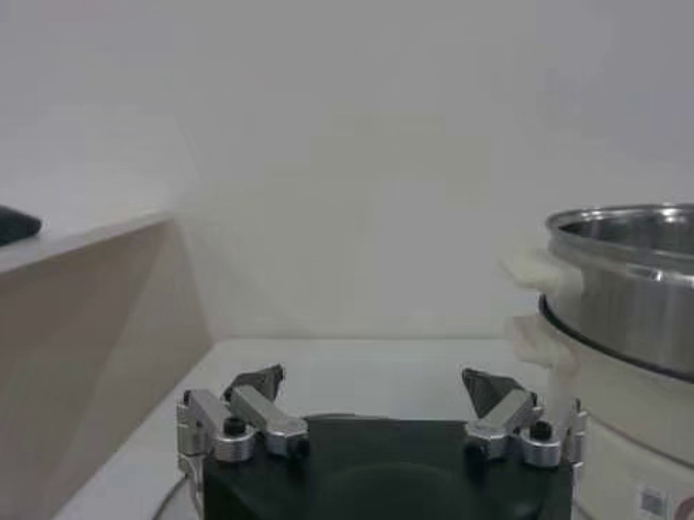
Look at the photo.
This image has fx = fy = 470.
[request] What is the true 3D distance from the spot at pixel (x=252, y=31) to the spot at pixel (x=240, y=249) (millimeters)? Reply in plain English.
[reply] A straight line from the spot at pixel (x=252, y=31) to the spot at pixel (x=240, y=249) would be 294 millimeters long.
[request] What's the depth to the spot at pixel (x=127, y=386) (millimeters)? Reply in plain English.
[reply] In this image, the depth of the spot at pixel (x=127, y=386) is roughly 567 millimeters.
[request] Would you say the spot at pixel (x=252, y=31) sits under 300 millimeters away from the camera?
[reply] no
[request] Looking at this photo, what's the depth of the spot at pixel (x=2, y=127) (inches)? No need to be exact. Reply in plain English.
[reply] From where the picture was taken, the spot at pixel (x=2, y=127) is about 26 inches away.
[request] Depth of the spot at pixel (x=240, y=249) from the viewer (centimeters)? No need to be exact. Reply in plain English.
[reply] The estimated depth of the spot at pixel (x=240, y=249) from the camera is 69 centimeters.
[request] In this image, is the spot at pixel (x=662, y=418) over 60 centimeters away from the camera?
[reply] no
